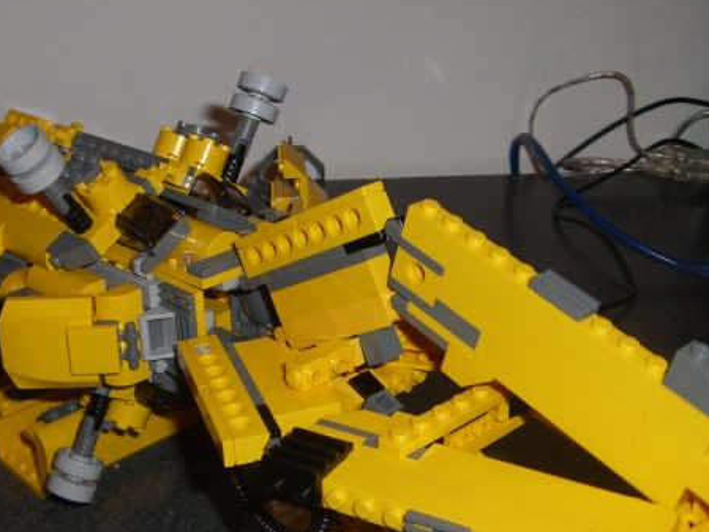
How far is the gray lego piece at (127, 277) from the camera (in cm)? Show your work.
Endpoints: (89, 265), (159, 302)
True span ≈ 2.7 cm
Apparent span = sqrt((159 - 89)^2 + (302 - 265)^2) = 79 px
Focal length ≈ 1110 px
Distance = focal length * true span / apparent span = 1110 * 2.7 / 79 = 37.9 cm
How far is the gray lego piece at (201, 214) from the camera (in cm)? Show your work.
Endpoints: (160, 194), (254, 230)
True span ≈ 3.4 cm
Apparent span = sqrt((254 - 160)^2 + (230 - 194)^2) = 101 px
Distance = focal length * true span / apparent span = 1110 * 3.4 / 101 = 37.4 cm
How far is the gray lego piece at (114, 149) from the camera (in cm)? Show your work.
Endpoints: (75, 134), (166, 163)
True span ≈ 3.7 cm
Apparent span = sqrt((166 - 75)^2 + (163 - 134)^2) = 96 px
Distance = focal length * true span / apparent span = 1110 * 3.7 / 96 = 42.8 cm
